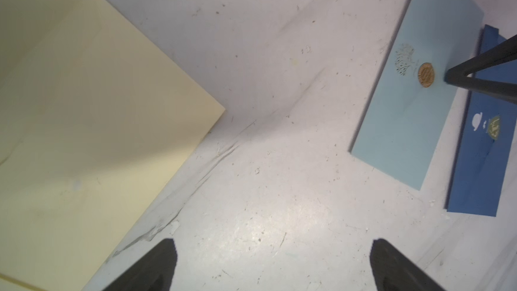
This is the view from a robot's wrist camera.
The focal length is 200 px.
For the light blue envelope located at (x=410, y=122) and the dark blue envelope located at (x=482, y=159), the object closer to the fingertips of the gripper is the light blue envelope.
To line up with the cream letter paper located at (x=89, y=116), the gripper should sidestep left.
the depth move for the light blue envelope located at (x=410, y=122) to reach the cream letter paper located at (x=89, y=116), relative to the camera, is closer
